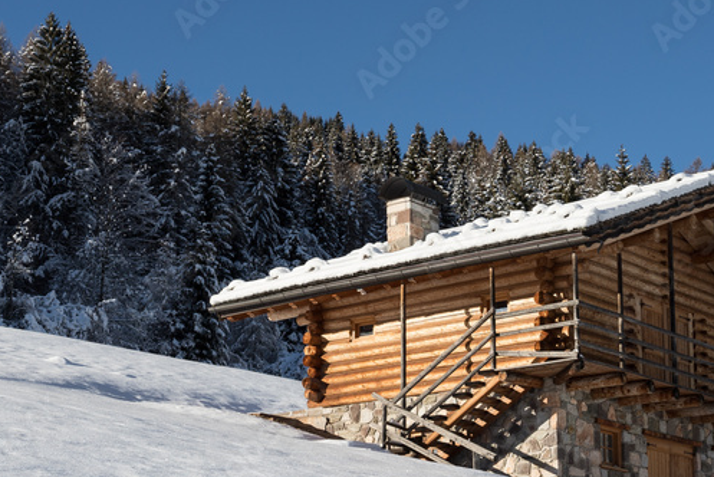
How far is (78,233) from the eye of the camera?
48.6m

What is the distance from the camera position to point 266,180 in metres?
61.6

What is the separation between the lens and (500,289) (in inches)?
759

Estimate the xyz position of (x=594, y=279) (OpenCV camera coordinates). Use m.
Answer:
(4.37, 0.76, 19.27)

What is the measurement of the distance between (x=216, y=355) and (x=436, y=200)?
25.8 m

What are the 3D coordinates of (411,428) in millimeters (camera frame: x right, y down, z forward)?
(980, 3418, 18707)

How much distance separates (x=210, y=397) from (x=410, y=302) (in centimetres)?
458

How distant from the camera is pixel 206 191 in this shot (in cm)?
5219

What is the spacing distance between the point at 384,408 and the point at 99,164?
113 ft

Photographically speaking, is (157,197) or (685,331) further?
(157,197)

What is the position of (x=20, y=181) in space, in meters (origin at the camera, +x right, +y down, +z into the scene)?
(-16.04, -2.70, 49.50)

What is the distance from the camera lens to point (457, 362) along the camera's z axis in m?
18.5

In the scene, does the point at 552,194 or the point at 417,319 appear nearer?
the point at 417,319

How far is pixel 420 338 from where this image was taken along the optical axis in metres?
20.1

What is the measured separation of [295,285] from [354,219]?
5320cm

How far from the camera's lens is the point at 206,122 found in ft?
213

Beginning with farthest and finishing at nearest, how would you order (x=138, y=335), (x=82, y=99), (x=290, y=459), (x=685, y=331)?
1. (x=82, y=99)
2. (x=138, y=335)
3. (x=685, y=331)
4. (x=290, y=459)

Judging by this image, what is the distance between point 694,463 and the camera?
2160cm

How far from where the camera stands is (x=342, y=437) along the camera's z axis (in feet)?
66.3

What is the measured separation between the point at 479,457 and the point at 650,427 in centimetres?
399

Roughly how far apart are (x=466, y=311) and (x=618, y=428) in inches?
140

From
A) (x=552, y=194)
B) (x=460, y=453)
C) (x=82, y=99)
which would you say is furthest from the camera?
(x=552, y=194)
